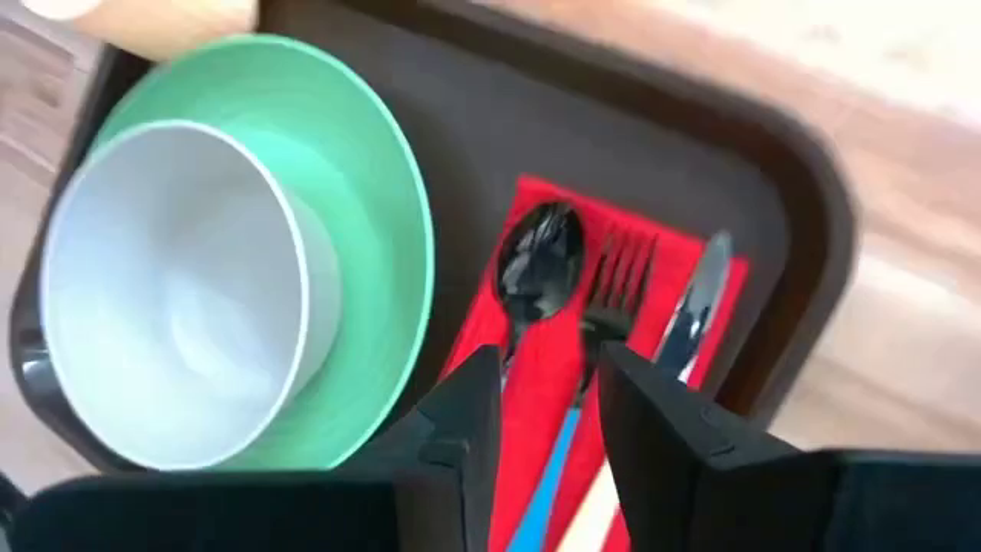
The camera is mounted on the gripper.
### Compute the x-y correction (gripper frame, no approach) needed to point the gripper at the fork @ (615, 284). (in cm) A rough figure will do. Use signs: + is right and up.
[5, -3]

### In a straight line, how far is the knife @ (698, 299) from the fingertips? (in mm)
144

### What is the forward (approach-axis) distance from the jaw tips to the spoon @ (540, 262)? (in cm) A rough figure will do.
13

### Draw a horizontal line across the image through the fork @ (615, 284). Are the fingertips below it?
Yes.

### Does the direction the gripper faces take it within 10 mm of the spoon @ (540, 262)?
No.

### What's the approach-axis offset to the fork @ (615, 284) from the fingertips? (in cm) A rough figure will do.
13

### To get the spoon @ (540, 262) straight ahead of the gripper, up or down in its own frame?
down

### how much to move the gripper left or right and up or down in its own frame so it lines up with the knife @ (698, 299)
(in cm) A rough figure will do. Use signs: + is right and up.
[8, -3]

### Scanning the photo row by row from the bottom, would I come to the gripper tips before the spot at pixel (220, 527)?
No.

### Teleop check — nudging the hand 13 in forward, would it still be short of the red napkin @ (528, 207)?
No.

